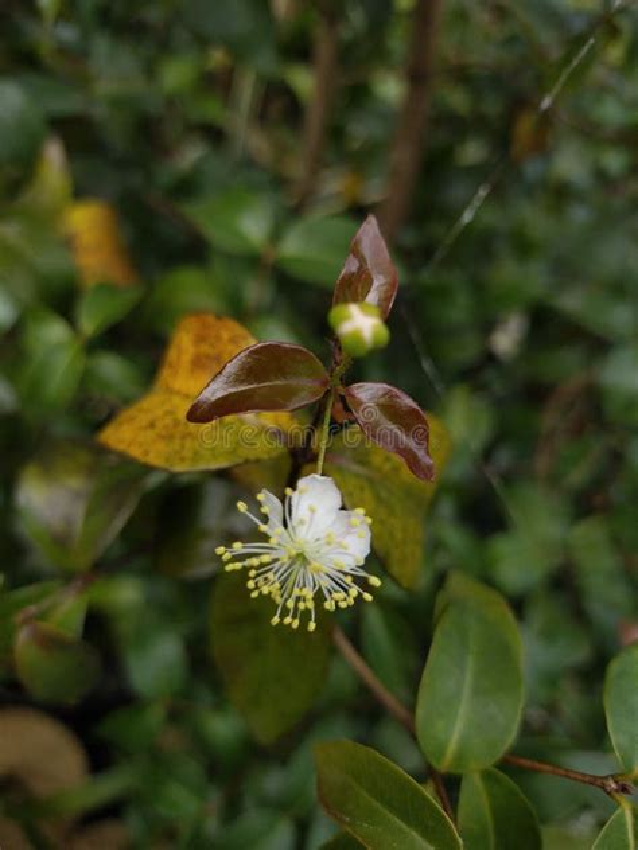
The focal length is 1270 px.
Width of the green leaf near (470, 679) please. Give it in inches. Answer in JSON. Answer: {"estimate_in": 0.5}
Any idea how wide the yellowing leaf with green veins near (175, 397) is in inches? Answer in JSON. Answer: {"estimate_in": 0.9}
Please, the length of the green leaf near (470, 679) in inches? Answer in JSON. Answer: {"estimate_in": 1.0}
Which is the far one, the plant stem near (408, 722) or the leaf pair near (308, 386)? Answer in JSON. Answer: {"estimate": "plant stem"}
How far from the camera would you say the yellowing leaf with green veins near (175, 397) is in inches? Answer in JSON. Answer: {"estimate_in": 6.8}
